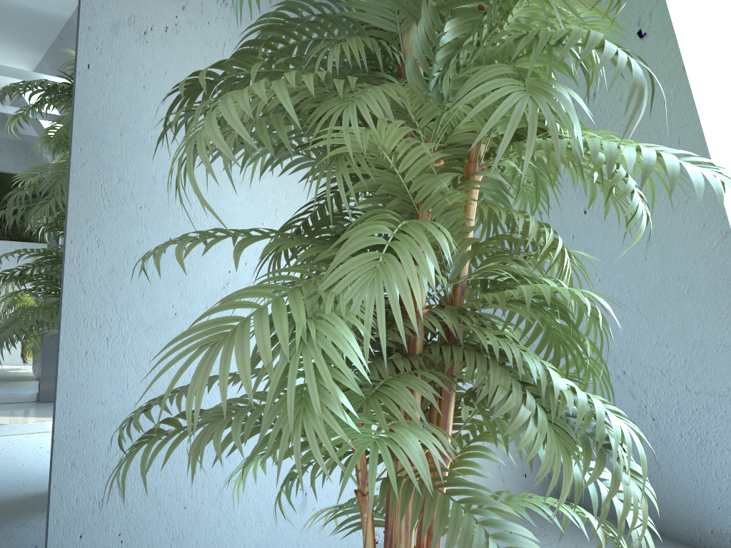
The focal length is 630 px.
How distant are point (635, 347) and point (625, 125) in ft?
2.63

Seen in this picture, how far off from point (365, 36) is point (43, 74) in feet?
3.45

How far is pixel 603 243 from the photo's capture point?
1.96m

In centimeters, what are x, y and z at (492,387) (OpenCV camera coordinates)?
(18, 17, 92)

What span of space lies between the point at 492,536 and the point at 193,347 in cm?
50

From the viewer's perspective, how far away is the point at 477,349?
3.36ft

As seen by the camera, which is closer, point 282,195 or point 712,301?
point 712,301

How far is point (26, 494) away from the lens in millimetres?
1704

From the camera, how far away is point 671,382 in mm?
2095

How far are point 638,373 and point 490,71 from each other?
68.8 inches

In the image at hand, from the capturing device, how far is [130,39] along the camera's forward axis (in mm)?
1828

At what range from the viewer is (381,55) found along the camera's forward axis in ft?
3.62

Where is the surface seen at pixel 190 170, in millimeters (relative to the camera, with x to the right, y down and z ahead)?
(-187, -111, 680)

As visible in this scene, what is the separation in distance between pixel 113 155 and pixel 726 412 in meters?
2.03

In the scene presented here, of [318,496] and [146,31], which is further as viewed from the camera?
[318,496]

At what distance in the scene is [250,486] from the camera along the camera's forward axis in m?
2.08

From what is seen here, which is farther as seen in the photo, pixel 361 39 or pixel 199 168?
pixel 199 168

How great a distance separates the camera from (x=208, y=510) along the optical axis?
1993 millimetres

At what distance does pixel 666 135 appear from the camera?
1619 mm

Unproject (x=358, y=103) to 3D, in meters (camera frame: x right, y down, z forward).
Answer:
(-0.01, -0.22, 0.80)

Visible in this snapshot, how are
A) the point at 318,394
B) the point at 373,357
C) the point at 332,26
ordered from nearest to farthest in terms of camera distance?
the point at 318,394
the point at 373,357
the point at 332,26

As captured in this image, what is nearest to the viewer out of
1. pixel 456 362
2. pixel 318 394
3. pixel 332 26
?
pixel 318 394

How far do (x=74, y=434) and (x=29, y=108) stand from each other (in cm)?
90
